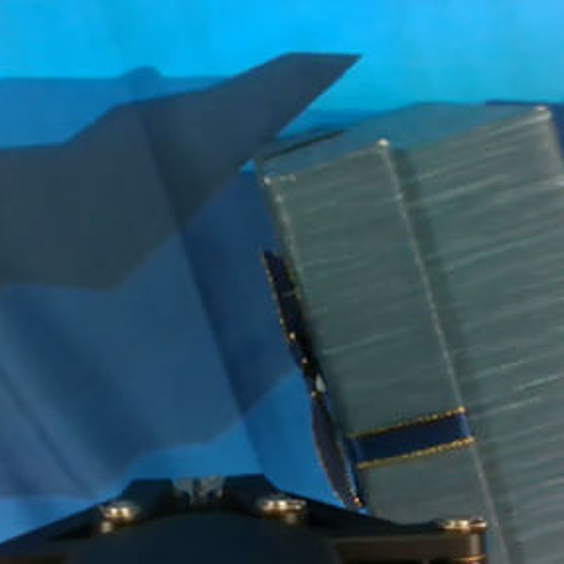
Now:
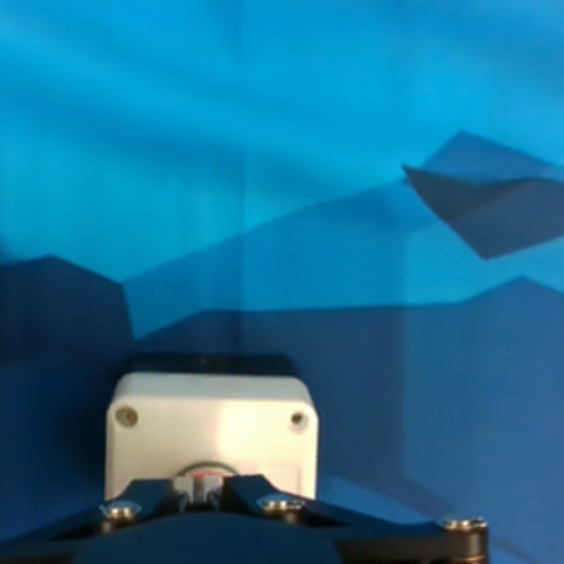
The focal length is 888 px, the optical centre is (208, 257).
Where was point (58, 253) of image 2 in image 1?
[499, 96]
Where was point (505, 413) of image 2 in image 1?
out of view
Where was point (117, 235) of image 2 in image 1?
[549, 57]
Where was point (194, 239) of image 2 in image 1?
out of view
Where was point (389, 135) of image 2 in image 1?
out of view
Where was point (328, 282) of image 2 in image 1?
out of view
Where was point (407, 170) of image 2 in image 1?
out of view
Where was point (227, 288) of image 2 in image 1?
out of view
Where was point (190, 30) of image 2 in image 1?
out of view
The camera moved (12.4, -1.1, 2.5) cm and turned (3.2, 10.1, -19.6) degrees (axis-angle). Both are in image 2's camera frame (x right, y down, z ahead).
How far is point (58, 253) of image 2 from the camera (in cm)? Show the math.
In image 1: (499, 96)
Lens distortion: small
Corrected for the turn = (499, 96) rotated by (-3.2, -10.1, 19.6) degrees = (362, 227)
Shift in x = 362 - 58 = 304 px
Pixels from centre = 362 - 208 = 154 px
Depth = (focal length * move right - pixels from centre * move ahead) / shift = (888 * 12.4 - 154 * 2.5) / 304 = (11011.2 - 385) / 304 = 10626.2 / 304 = 35.0 cm
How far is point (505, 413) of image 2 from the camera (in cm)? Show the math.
In image 1: out of view, so can't triangulate
Depth ≈ 36.5 cm
